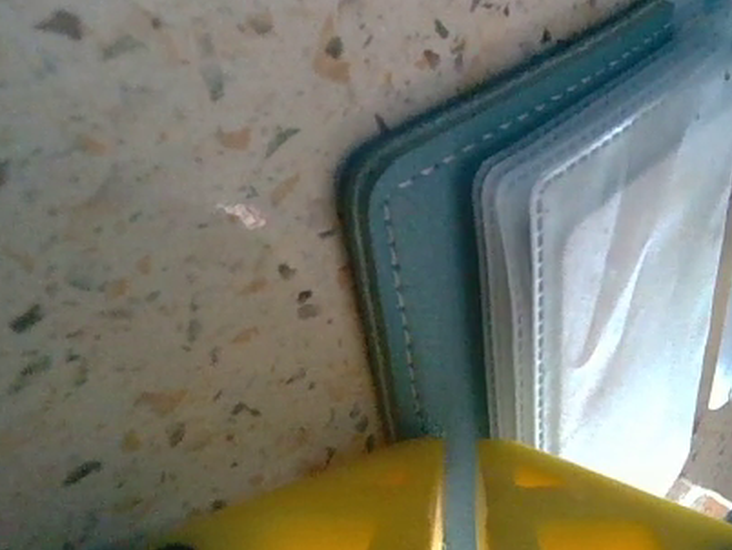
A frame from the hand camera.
(1) What distance is the spot at (487, 439) from the camera at?
Solution: 0.089 m
(2) Give the depth of the spot at (326, 401) relative to the camera.
Solution: 0.082 m
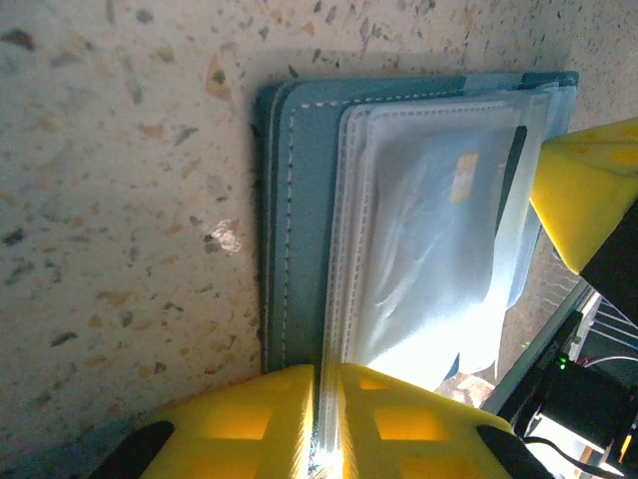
(3) What distance is the spot at (317, 228) from the camera at?
Solution: 0.072 m
(4) Give the depth of the spot at (414, 303) relative to the camera.
Solution: 0.095 m
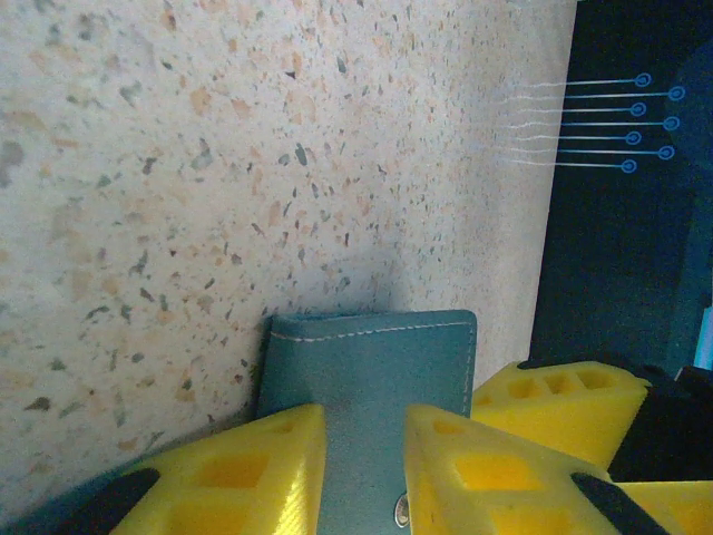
(5) What distance is the spot at (305, 449) from the camera at?
Solution: 0.071 m
(6) Give the depth of the spot at (586, 429) relative to the camera.
Solution: 0.136 m
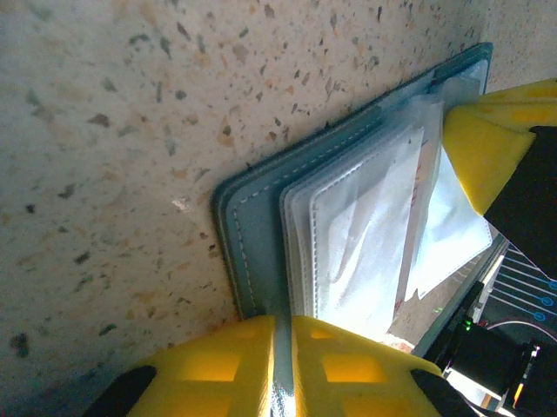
(7) What distance is the spot at (359, 312) from the camera at?
Solution: 0.114 m
(8) Give the depth of the spot at (324, 111) relative to the camera.
Solution: 0.085 m
